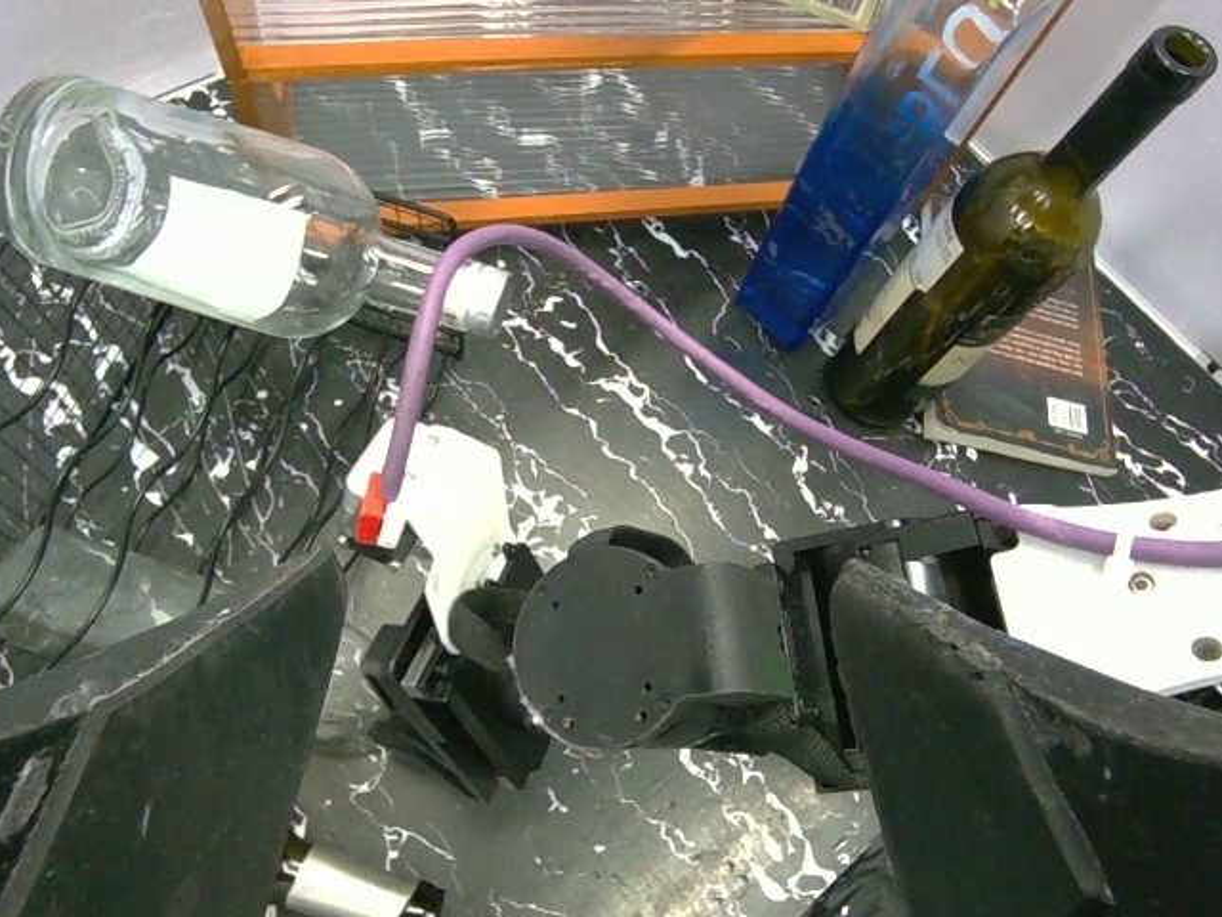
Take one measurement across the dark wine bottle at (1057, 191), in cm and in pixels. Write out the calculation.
Physical size ≈ 28.8 cm
Edges: (833, 398), (1211, 50)
Apparent size = √((1211 − 833)² + (398 − 50)²) = 514 px
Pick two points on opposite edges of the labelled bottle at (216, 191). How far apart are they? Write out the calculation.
Physical size ≈ 8.9 cm
Edges: (182, 306), (237, 125)
Apparent size = √((237 − 182)² + (306 − 125)²) = 189 px
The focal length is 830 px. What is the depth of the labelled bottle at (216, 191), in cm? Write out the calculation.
Depth = focal length × physical size / apparent size = 830 × 8.9 / 189 = 39.1 cm
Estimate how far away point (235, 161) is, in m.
0.378
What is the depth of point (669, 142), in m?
0.661
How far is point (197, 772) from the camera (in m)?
0.096
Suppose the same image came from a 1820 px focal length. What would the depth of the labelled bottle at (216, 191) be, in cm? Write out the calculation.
Depth = focal length × physical size / apparent size = 1820 × 8.9 / 189 = 85.7 cm
